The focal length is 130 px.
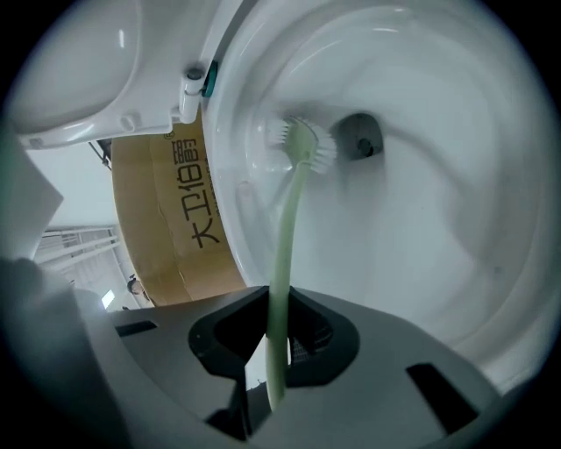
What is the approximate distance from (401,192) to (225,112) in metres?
0.27

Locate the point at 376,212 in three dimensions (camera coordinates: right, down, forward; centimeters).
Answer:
(15.8, -1.8, 18.9)

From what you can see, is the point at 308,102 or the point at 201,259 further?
the point at 201,259

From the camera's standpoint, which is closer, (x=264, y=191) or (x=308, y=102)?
(x=308, y=102)

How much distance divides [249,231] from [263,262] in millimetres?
62

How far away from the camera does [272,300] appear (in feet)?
0.32

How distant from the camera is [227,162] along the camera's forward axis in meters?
0.20

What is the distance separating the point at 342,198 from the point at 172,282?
0.50 metres

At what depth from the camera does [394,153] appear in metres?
0.14

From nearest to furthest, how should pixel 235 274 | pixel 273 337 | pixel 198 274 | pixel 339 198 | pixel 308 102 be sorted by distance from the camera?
pixel 273 337, pixel 308 102, pixel 339 198, pixel 198 274, pixel 235 274

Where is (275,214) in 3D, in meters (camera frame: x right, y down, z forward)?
(-0.008, -0.017, 0.254)

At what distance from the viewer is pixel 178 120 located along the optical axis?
6.04 inches

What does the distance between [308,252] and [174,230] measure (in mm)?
371

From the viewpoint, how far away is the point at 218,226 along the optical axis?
40.1 centimetres

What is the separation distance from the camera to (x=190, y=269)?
35.3 centimetres

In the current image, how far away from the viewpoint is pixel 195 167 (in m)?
0.35

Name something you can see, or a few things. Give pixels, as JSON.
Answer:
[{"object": "toilet bowl", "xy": [455, 210]}, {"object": "toilet brush", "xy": [292, 189]}]

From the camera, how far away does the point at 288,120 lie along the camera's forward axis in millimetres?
167
